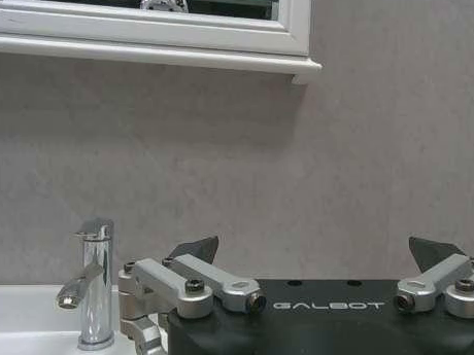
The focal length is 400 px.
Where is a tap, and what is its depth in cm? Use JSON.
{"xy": [97, 247], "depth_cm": 57.6}
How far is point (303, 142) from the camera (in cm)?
70.0
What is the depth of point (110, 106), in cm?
66.1
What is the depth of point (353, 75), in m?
0.709
